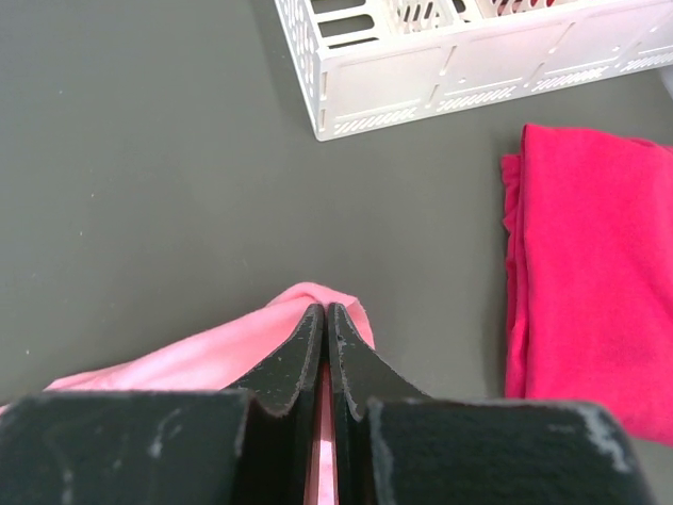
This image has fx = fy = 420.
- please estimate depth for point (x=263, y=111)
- 31cm
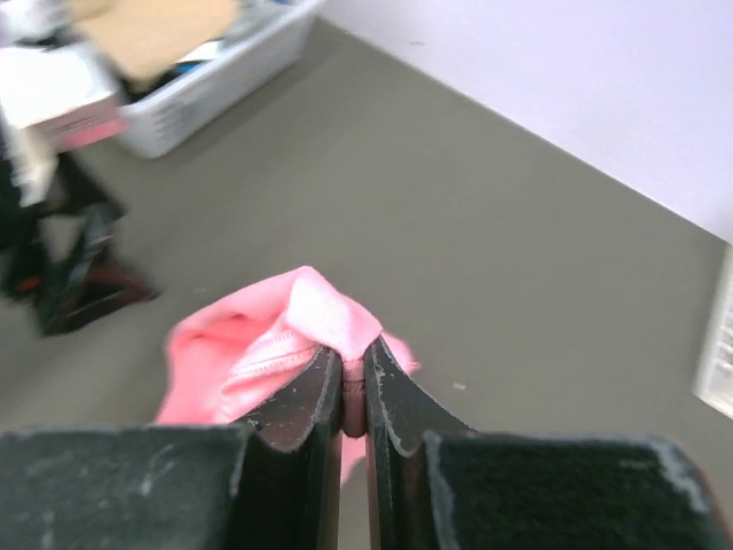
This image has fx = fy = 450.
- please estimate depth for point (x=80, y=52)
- 21cm
